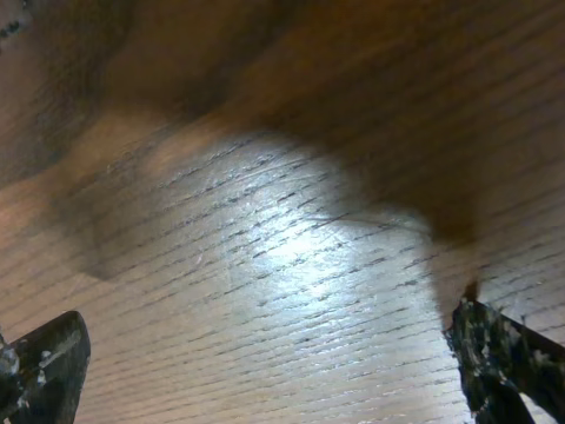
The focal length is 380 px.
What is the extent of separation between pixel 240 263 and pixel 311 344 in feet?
0.107

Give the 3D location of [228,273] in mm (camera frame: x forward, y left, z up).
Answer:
(97, 14, -16)

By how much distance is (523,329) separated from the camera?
8.3cm

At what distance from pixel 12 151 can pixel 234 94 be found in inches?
2.19

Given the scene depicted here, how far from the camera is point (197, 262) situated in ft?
0.315

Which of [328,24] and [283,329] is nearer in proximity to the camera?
[328,24]

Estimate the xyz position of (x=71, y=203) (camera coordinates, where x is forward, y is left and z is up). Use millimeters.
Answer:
(91, 52, 2)

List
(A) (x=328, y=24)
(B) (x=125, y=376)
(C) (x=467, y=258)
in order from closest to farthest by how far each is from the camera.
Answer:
(A) (x=328, y=24)
(C) (x=467, y=258)
(B) (x=125, y=376)

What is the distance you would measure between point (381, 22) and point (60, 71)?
0.207ft

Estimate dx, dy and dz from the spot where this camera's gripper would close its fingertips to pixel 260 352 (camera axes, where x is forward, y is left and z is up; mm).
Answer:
(16, 1, -6)

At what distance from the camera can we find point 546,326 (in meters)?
0.095

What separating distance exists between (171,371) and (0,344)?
2.37 inches

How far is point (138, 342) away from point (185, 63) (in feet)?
0.276

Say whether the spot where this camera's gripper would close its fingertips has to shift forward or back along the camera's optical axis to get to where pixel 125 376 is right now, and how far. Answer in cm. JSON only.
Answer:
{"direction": "forward", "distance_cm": 2.9}

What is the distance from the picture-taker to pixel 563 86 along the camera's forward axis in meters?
0.069

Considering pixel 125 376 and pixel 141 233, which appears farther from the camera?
pixel 125 376

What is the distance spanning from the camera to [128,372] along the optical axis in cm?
12.2

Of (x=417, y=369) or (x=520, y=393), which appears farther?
(x=417, y=369)

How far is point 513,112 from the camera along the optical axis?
0.072 m

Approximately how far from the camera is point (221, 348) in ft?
0.365

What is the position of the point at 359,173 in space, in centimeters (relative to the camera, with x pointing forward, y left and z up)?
(8.0, -1.6, 0.8)

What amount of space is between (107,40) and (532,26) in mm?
75

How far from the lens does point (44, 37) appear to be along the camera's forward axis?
72 mm

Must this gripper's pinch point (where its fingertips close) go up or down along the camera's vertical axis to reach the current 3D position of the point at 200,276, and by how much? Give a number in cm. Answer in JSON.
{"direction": "up", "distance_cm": 1.8}

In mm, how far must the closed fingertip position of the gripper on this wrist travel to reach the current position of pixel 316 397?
36

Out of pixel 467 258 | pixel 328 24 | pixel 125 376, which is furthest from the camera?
pixel 125 376

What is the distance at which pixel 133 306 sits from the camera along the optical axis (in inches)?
4.20
